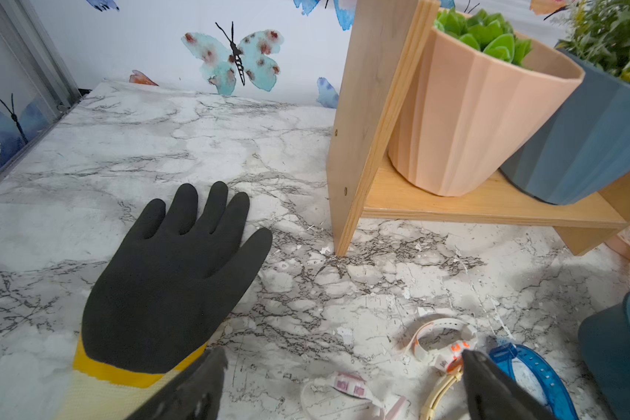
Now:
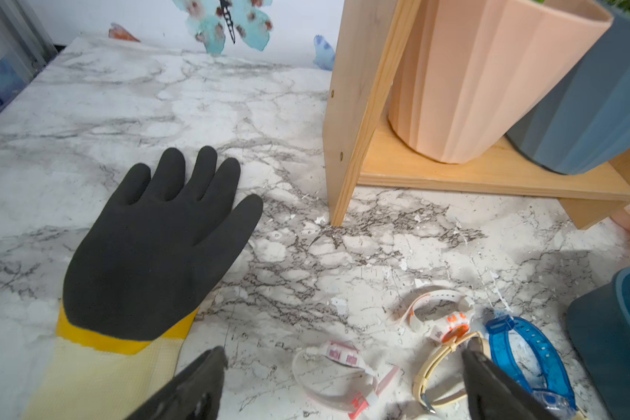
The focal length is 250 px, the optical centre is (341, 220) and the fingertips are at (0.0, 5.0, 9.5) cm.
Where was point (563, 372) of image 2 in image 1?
[569, 402]
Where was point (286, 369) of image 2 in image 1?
[294, 401]
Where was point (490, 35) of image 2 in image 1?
[477, 91]
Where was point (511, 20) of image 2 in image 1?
[494, 80]
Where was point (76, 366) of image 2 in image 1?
[91, 400]
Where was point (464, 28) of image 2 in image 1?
[454, 85]
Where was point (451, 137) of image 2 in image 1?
[447, 174]
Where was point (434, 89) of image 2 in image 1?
[430, 135]
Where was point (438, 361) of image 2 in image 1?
[444, 391]
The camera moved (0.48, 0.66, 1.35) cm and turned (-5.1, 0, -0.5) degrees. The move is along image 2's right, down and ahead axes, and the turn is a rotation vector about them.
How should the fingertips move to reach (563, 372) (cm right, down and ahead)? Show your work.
Same point in image 1: (569, 402)
Lens distortion: small
Without the rotation = (569, 402) rotated by (5.1, 0, 0.5) degrees = (554, 372)
Parallax in x = 554 - 563 = -9 px, too small to triangulate
Depth by eye ≈ 22.2 cm
Right of the camera ≈ 19.8 cm
Down from the camera ≈ 12.7 cm
From the fingertips = (right, down, depth) - fingertips = (19.8, 12.7, 22.2) - (0.0, 5.0, 9.5) = (19.8, 7.7, 12.7) cm
Between the fingers? no
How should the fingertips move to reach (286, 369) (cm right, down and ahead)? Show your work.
Same point in image 1: (294, 401)
Lens distortion: small
Without the rotation = (294, 401) rotated by (5.1, 0, 0.5) degrees = (295, 369)
Parallax in x = 295 - 286 = 9 px, too small to triangulate
Depth by eye ≈ 19.8 cm
Right of the camera ≈ -4.4 cm
Down from the camera ≈ 11.1 cm
From the fingertips = (right, down, depth) - fingertips = (-4.4, 11.1, 19.8) - (0.0, 5.0, 9.5) = (-4.4, 6.1, 10.3) cm
Between the fingers? no
